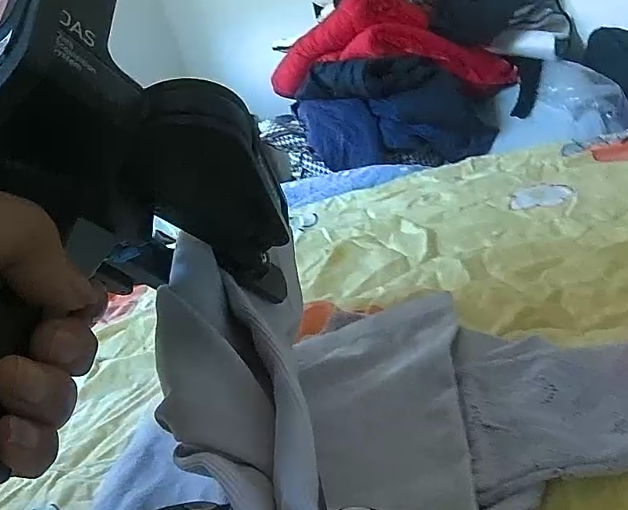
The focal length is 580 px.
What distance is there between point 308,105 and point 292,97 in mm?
255

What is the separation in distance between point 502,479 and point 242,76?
2.629 meters

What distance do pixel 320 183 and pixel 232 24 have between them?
203.9 centimetres

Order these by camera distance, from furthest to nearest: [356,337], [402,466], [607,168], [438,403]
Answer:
[607,168] > [356,337] > [438,403] > [402,466]

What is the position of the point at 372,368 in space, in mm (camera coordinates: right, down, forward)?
(30, 58, 296)

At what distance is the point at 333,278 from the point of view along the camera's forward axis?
450mm

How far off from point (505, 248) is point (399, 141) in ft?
3.587

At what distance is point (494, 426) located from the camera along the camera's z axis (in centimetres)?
21.0

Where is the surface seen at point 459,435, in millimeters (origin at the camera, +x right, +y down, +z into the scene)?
(57, 69, 213)

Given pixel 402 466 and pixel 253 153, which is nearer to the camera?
pixel 253 153

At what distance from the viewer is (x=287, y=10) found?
234.4 cm

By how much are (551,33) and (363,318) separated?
1.481 metres

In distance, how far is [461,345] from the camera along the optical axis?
28.0 cm

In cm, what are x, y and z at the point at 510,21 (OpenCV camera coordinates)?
(55.7, -67.9, 150.1)

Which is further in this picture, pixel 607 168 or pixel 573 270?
pixel 607 168

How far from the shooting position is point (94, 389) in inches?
15.16

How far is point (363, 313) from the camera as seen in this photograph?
360 mm

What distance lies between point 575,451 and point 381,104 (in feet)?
4.447

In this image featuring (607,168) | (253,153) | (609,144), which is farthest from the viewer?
(609,144)

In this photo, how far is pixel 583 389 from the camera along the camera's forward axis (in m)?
0.215

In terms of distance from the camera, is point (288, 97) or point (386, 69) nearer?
point (386, 69)

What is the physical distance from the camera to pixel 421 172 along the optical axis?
26.68 inches

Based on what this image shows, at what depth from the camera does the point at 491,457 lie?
0.196 metres
